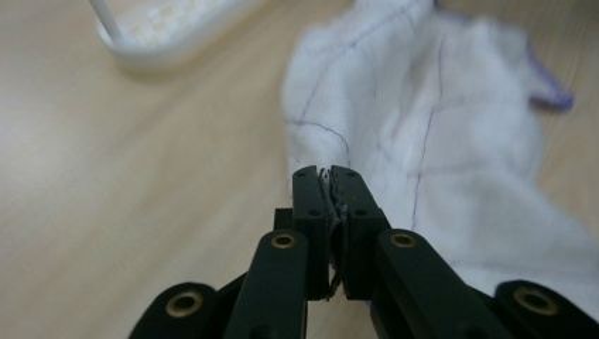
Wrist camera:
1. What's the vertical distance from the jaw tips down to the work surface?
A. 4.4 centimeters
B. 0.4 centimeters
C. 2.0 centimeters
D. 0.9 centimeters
A.
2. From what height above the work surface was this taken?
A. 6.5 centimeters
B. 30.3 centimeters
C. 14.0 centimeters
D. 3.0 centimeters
C.
